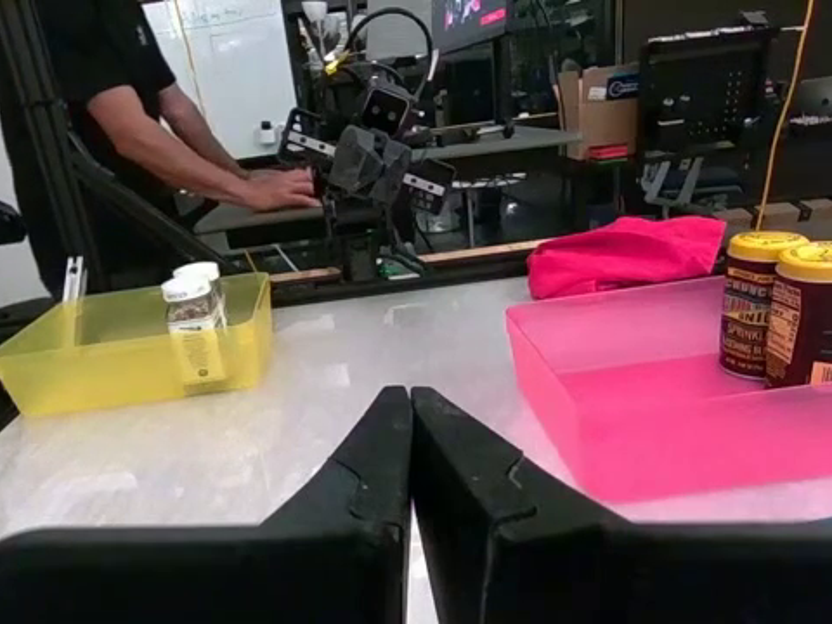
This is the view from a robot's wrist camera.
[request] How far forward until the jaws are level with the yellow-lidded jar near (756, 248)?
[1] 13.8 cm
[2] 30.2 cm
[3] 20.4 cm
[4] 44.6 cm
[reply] 2
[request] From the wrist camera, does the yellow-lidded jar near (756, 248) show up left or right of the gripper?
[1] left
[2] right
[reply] 2
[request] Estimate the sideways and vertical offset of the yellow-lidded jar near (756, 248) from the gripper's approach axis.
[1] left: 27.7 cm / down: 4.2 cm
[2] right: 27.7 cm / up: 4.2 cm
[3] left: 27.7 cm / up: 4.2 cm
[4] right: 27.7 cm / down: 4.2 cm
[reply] 4
